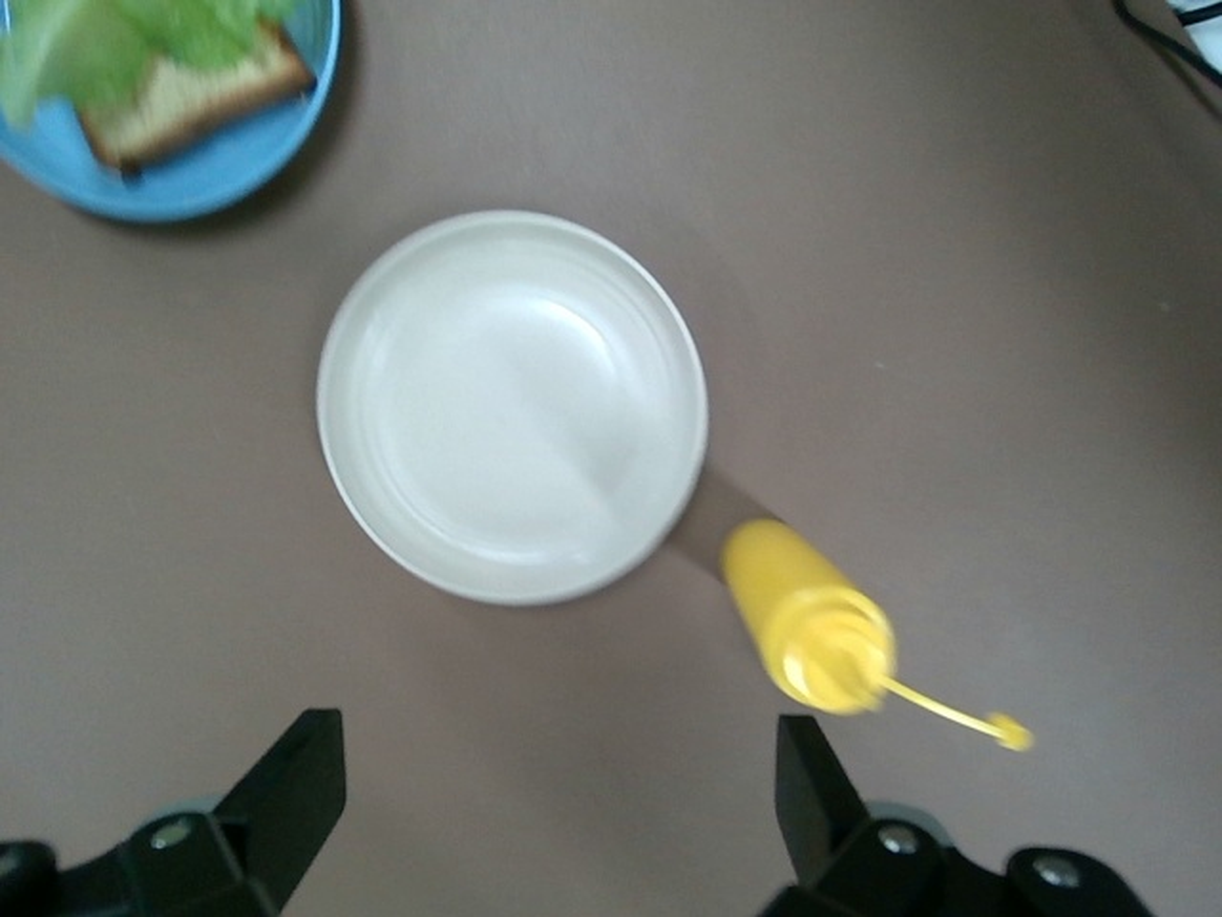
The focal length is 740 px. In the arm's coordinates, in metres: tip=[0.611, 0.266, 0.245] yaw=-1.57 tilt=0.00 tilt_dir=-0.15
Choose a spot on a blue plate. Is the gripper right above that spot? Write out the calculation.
Blue plate: pixel (210, 176)
Spot straight below the gripper: (591, 521)
Error right in the image ~ -0.194 m
Error up in the image ~ 0.183 m
Image right, in the arm's axes = (cos(yaw), sin(yaw)) = (cos(-1.57), sin(-1.57)) = (0.001, -1.000)
Image up, in the arm's axes = (-sin(yaw), cos(yaw)) = (1.000, 0.001)
Move = error right * image right + error up * image up = -0.194 * (0.001, -1.000) + 0.183 * (1.000, 0.001) = (0.183, 0.194) m
Target = tip + move = (0.611, 0.266) + (0.183, 0.194) = (0.794, 0.460) m
Length of the move = sqrt(0.183**2 + 0.194**2) = 0.267 m
Lined up (within 0.02 m)? 0.267 >= 0.02, so no
